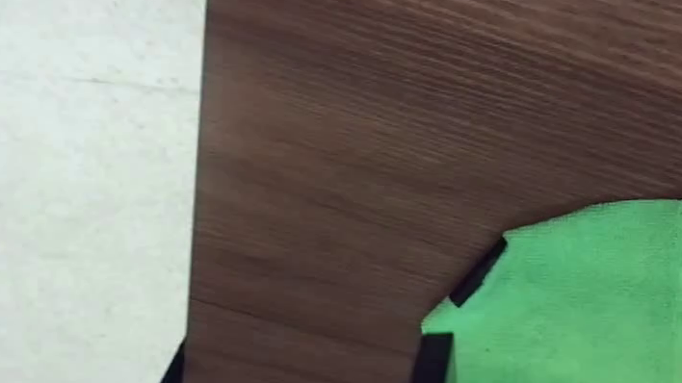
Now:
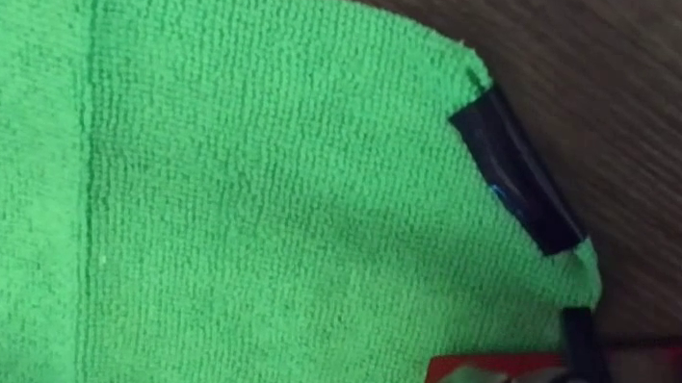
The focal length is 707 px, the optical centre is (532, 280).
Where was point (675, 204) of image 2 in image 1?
out of view
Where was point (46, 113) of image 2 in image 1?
[657, 284]
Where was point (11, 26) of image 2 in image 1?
[638, 250]
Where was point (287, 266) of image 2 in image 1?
out of view
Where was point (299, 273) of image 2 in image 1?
out of view
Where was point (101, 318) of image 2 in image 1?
out of view
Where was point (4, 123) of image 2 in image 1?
[634, 294]
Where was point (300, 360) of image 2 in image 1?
out of view
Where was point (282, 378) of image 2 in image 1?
out of view
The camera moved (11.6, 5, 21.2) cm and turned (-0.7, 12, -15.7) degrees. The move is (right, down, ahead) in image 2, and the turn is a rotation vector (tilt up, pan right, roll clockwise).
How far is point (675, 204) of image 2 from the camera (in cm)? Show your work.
Same point in image 1: out of view, so can't triangulate
Depth by eye ≈ 20.1 cm
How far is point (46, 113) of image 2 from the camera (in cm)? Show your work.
Same point in image 1: (657, 284)
Lens distortion: small
Corrected for the turn = (657, 284) rotated by (0.7, -12, 15.7) degrees = (505, 289)
Parallax in x = 505 - 46 = 459 px
Pixels from centre = 505 - 532 = -27 px
Depth = (focal length · move right - pixels from centre · move ahead) / parallax = (707 · 11.6 - (-27) · 21.2) / 459 = (8201.2 - (-572.4)) / 459 = 8773.6 / 459 = 19.1 cm
